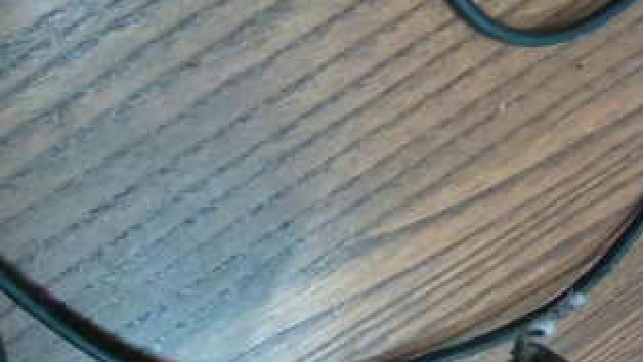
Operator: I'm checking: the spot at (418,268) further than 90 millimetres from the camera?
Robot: Yes
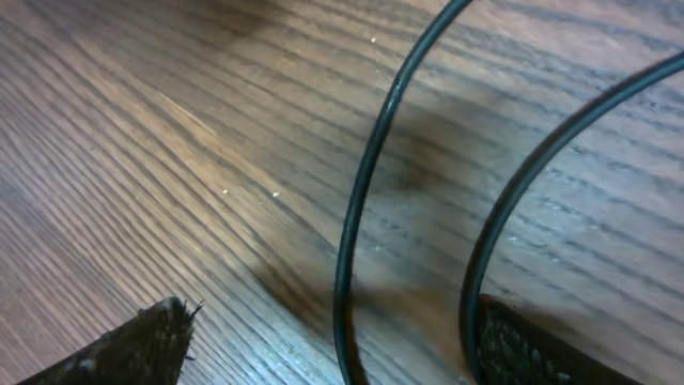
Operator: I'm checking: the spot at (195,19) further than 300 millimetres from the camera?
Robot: No
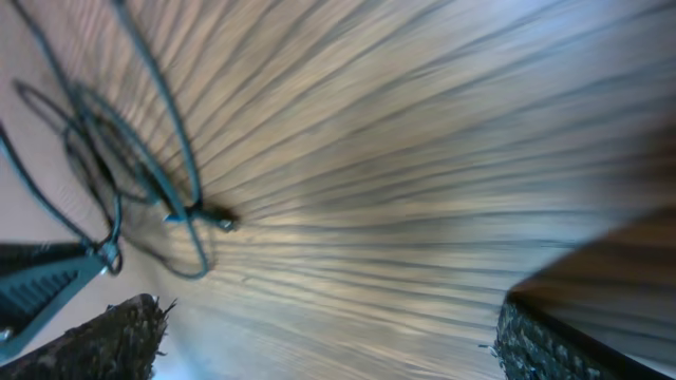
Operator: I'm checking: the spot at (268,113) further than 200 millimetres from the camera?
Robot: No
